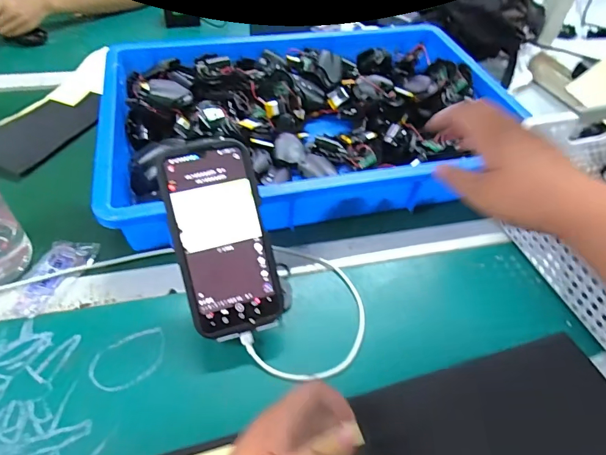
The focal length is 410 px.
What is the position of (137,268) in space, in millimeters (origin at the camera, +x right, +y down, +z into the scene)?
(-182, 45, 454)

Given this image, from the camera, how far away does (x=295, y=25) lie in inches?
32.71

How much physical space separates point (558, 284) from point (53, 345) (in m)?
0.516

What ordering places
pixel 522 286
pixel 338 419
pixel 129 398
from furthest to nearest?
pixel 522 286 → pixel 129 398 → pixel 338 419

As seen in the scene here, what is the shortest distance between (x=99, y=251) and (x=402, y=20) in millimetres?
721

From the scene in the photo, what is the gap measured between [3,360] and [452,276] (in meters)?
0.446

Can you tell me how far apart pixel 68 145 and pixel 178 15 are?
1.329 ft

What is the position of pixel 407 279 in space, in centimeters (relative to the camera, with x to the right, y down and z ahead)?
(11.5, 5.7, 45.2)

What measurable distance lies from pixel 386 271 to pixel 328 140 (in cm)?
23.9

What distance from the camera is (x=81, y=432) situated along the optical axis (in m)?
0.339

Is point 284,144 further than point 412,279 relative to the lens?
Yes

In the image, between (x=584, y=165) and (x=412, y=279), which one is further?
(x=584, y=165)

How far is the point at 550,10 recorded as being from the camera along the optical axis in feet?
2.617

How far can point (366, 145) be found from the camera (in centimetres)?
58.8

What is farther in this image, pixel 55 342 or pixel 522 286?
pixel 522 286

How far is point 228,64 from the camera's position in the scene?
64.1 cm

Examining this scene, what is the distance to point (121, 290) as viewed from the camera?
432 mm

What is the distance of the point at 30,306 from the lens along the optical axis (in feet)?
1.330

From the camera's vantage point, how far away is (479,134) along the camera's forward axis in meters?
0.321

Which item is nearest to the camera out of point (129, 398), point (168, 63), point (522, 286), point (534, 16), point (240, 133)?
point (129, 398)

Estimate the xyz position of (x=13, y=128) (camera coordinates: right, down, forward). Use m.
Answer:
(-0.424, -0.145, 0.605)

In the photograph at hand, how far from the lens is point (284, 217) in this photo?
0.479 m

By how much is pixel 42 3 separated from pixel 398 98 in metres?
0.712
